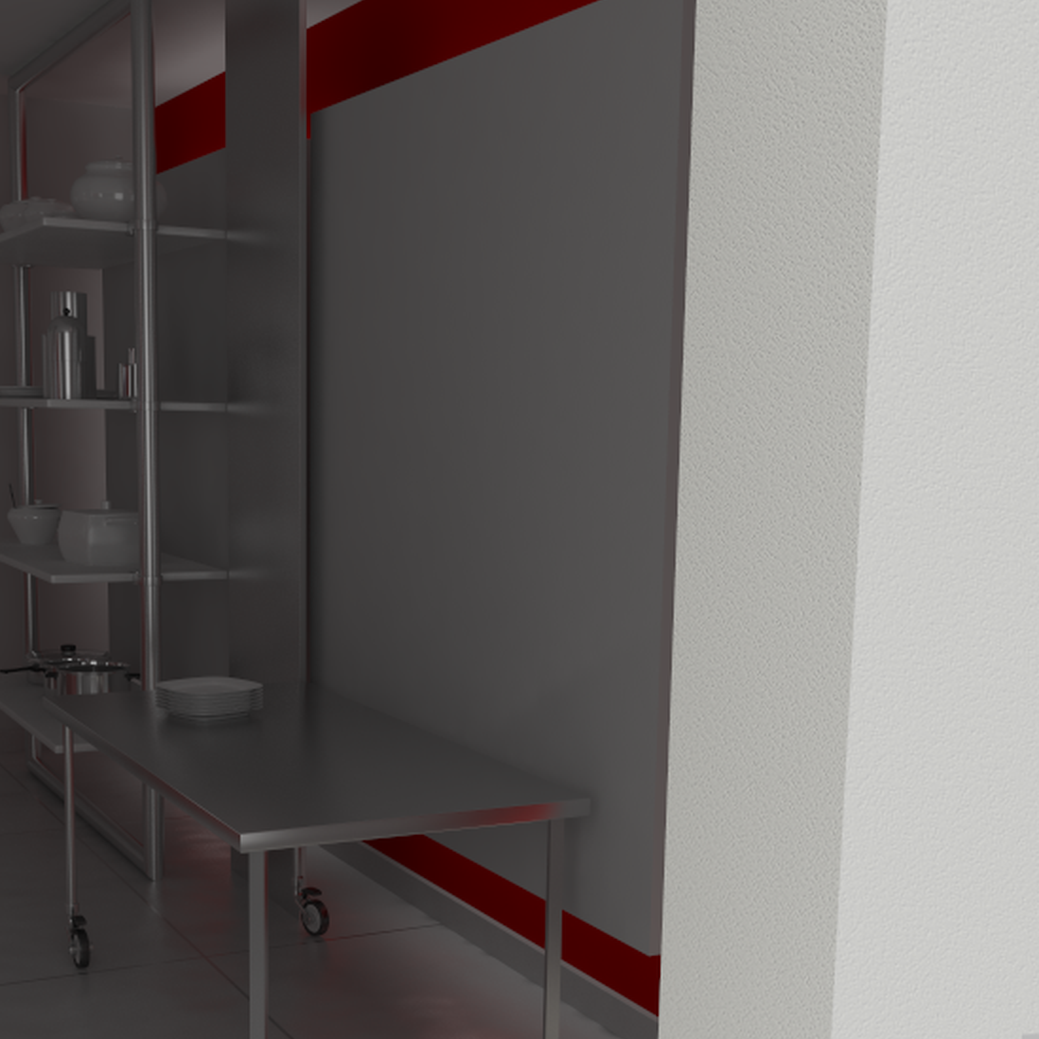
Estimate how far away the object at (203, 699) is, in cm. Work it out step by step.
Endpoints: (157, 699), (261, 701)
Real size ≈ 25.5 cm
Apparent size = √((261 − 157)² + (701 − 699)²) = 104 px
Focal length ≈ 1680 px
Distance = focal length × real size ÷ apparent size = 1680 × 25.5 ÷ 104 = 411.9 cm
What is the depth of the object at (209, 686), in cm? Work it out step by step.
Endpoints: (157, 685), (261, 685)
Real size ≈ 25.2 cm
Apparent size = 261 − 157 = 104 px
Distance = focal length × real size ÷ apparent size = 1680 × 25.2 ÷ 104 = 407.1 cm
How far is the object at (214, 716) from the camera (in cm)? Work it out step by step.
Endpoints: (159, 711), (256, 715)
Real size ≈ 23.9 cm
Apparent size = √((256 − 159)² + (715 − 711)²) = 97 px
Distance = focal length × real size ÷ apparent size = 1680 × 23.9 ÷ 97 = 413.9 cm
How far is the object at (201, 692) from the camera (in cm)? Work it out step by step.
Endpoints: (157, 693), (261, 689)
Real size ≈ 25.5 cm
Apparent size = √((261 − 157)² + (693 − 689)²) = 104 px
Distance = focal length × real size ÷ apparent size = 1680 × 25.5 ÷ 104 = 411.9 cm
